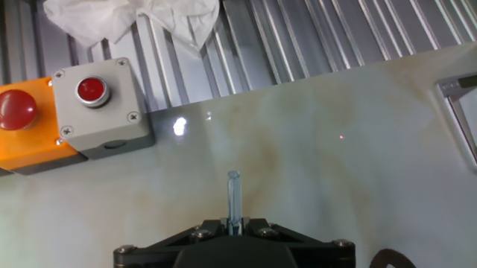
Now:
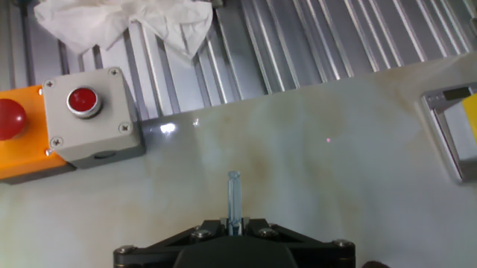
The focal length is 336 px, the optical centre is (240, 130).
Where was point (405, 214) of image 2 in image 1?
[420, 204]
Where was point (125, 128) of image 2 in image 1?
[134, 117]
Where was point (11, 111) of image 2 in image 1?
[22, 102]
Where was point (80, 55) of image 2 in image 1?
[89, 48]
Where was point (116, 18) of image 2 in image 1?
[124, 12]
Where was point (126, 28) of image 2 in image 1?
[133, 22]
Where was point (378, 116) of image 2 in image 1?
[391, 105]
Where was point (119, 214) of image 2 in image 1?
[129, 205]
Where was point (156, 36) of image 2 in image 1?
[163, 28]
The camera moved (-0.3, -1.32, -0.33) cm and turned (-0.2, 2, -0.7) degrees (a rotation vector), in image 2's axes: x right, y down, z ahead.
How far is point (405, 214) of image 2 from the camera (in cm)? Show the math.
Match in image 1: (420, 204)
Lens distortion: small
Corrected for the turn = (420, 204) rotated by (0.2, -2, 0.7) degrees = (404, 204)
Shift in y = 204 - 214 = -10 px
Pixels from centre = 204 - 130 = 74 px
Depth = (focal length * move down - pixels from centre * move ahead) / shift = (336 * (-1.32) - 74 * (-0.33)) / (-10) = (-443.52 - (-24.42)) / (-10) = -419.1 / (-10) = 41.9 cm
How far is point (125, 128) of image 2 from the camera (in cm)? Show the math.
Match in image 1: (134, 117)
Lens distortion: small
Corrected for the turn = (134, 117) rotated by (0.2, -2, 0.7) degrees = (121, 114)
Shift in y = 114 - 128 = -14 px
Pixels from centre = 114 - 130 = -16 px
Depth = (focal length * move down - pixels from centre * move ahead) / shift = (336 * (-1.32) - (-16) * (-0.33)) / (-14) = (-443.52 - 5.28) / (-14) = -448.8 / (-14) = 32.1 cm
